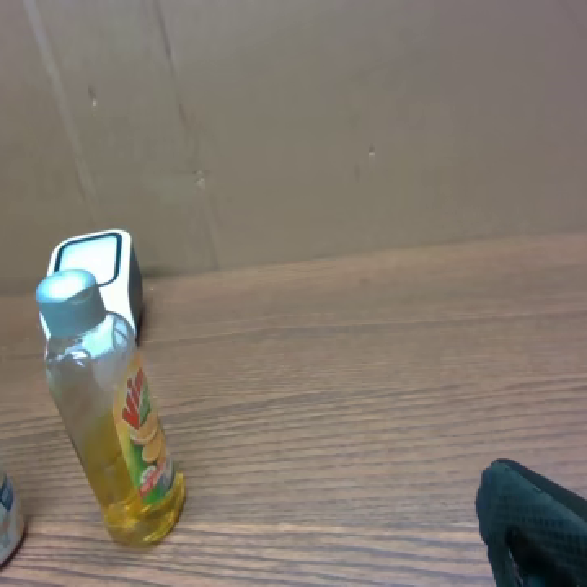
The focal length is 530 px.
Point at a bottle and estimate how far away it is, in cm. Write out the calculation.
Pixel: (95, 374)
Edge pixels: (63, 421), (148, 392)
Size in the image = sqrt((148 - 63)^2 + (421 - 392)^2) = 90 px
Real size ≈ 4.6 cm
Depth = focal length * real size / size in the image = 530 * 4.6 / 90 = 27.1 cm
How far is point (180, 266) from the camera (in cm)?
66.9
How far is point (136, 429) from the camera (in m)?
0.283
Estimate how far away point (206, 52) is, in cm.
54.6
